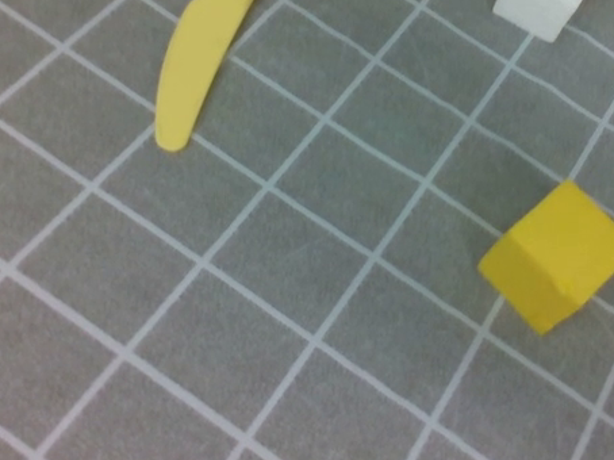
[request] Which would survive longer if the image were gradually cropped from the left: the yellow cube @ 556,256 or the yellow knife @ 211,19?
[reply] The yellow cube.
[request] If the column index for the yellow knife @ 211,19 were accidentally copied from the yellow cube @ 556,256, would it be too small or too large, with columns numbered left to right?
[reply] Too large.
